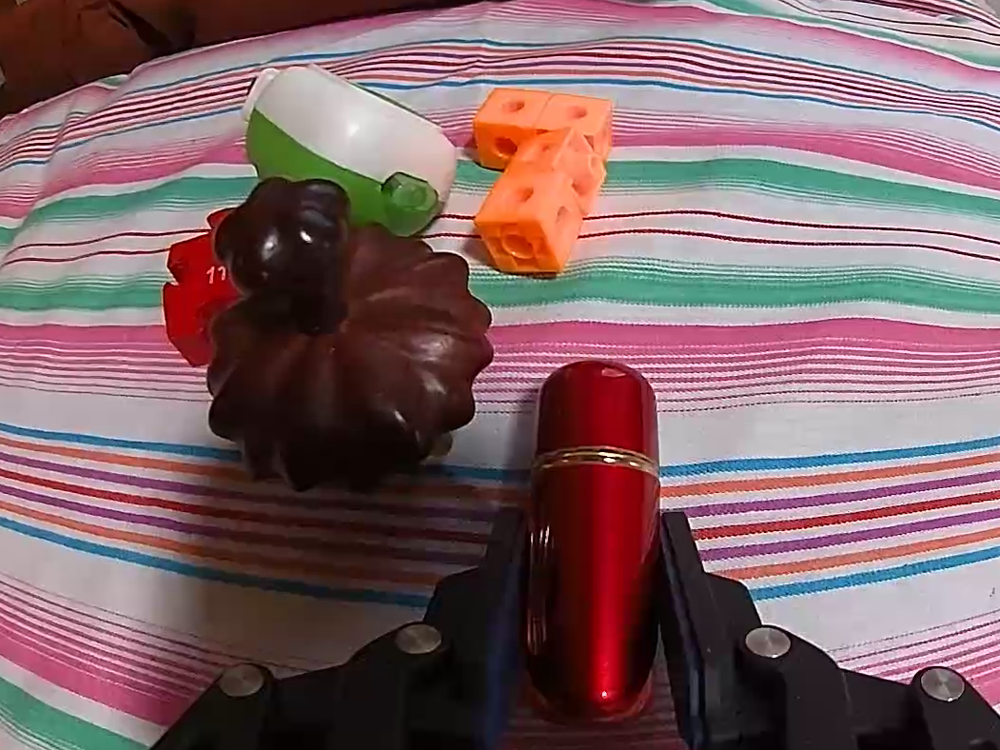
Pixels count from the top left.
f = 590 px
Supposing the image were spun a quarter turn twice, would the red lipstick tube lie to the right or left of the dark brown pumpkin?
Left.

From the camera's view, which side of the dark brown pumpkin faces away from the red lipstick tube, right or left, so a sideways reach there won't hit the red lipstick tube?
Left.

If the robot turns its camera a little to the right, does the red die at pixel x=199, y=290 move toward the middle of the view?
No.

